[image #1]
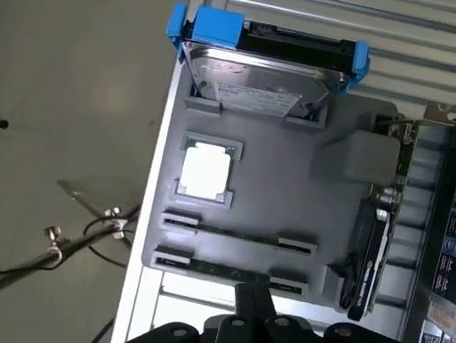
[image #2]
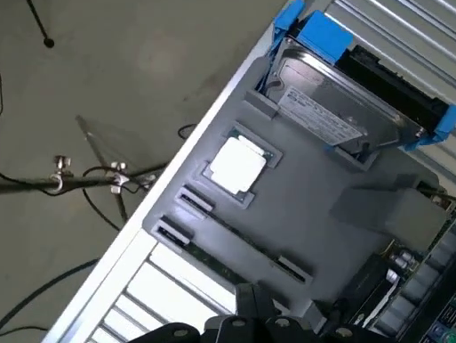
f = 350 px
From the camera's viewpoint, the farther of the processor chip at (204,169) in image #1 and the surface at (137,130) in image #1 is the surface at (137,130) in image #1.
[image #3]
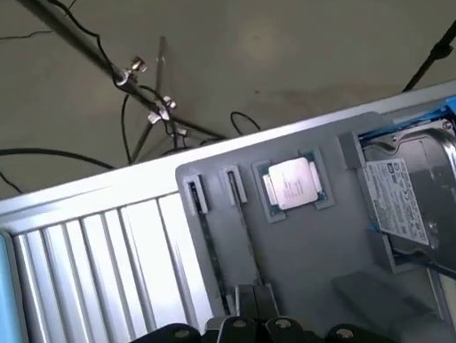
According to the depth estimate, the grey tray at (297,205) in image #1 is 338 millimetres from the camera.
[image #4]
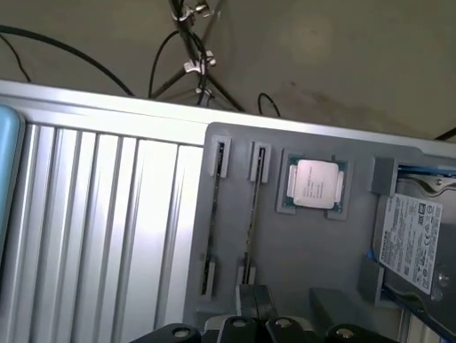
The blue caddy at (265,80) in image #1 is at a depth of 220 millimetres.
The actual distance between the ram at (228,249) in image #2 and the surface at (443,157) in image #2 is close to 232 millimetres.
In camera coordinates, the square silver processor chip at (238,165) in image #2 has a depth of 326 millimetres.
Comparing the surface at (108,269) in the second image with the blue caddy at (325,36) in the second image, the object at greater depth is the surface at (108,269) in the second image.
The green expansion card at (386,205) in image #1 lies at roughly 267 millimetres from the camera.
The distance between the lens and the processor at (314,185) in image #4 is 315 millimetres.
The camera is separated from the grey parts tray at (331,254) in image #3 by 333 millimetres.
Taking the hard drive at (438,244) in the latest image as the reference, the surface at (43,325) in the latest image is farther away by 107 millimetres.
